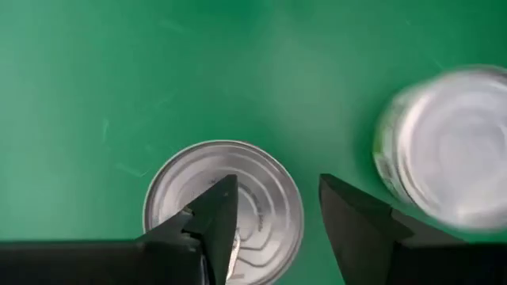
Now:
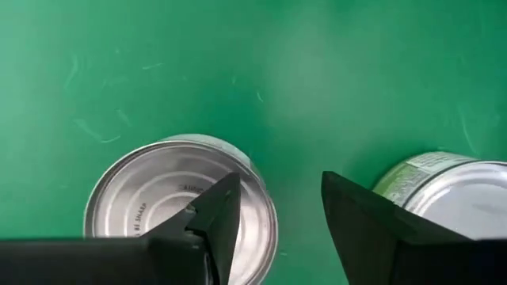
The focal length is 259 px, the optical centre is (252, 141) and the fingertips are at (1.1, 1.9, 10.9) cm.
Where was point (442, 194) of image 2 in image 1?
[420, 126]
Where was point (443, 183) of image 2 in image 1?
[416, 113]
